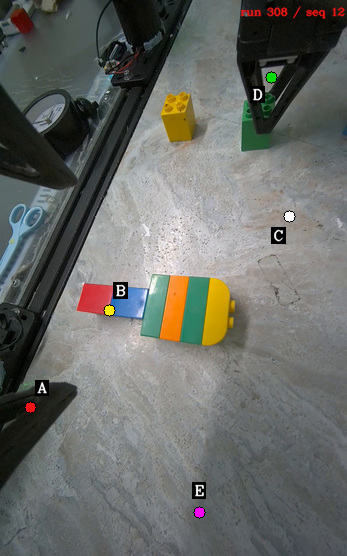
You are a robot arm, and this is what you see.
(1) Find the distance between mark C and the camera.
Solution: It's roughly 21.8 cm from the lens.
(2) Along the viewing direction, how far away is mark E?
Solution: Mark E sits about 17.0 cm away.
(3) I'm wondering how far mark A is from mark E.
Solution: Approximately 18.9 cm.
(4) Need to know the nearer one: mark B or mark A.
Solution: The closer one is mark A.
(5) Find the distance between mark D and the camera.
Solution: Its depth is about 27.5 cm.
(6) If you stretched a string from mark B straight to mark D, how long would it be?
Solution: Best guess: 37.7 cm.
